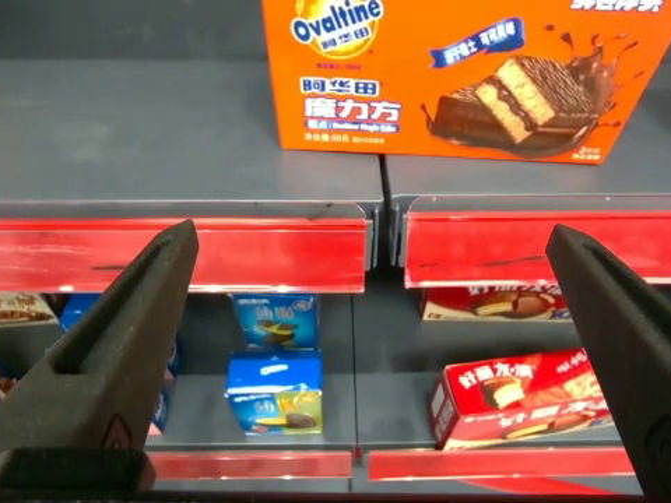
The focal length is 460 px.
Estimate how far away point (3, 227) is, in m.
0.223
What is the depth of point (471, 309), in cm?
59.1
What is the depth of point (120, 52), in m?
0.317
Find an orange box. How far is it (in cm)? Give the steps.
Pixel: (457, 77)
Edge pixels: (271, 82), (649, 82)
Span in pixels = 649 - 271 = 378 px
Physical span: about 17.1 cm
Distance = focal length * physical span / span in pixels = 460 * 17.1 / 378 = 20.8 cm
